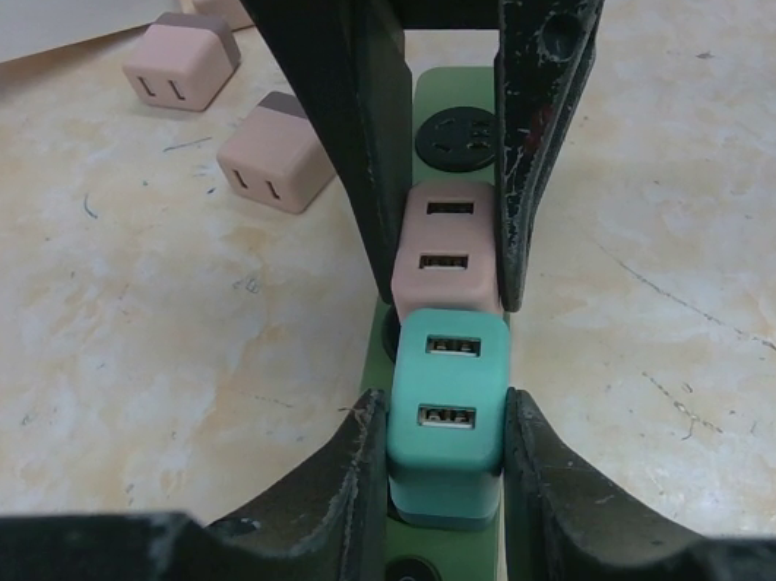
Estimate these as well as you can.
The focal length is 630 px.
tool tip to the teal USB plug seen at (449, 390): 12 mm
